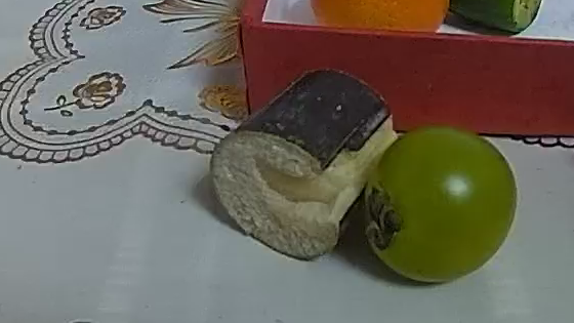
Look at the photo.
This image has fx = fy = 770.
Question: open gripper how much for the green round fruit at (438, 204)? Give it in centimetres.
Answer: About 3.1cm.

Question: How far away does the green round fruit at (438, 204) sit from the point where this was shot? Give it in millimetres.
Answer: About 155mm.

